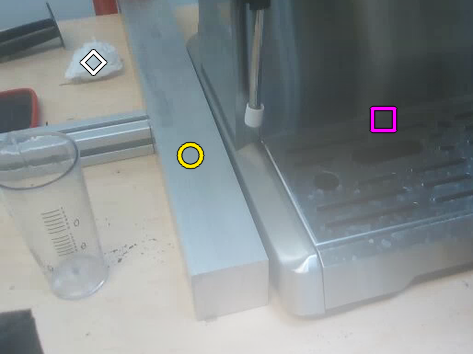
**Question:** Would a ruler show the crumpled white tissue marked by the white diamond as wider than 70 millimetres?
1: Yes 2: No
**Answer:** 2

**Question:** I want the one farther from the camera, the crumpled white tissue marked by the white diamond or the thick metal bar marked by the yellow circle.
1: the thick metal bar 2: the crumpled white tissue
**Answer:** 2

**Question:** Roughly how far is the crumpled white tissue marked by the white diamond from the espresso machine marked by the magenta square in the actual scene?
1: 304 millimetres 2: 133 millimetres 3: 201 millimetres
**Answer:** 1

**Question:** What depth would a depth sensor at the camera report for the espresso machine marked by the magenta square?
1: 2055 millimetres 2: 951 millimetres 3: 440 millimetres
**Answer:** 3

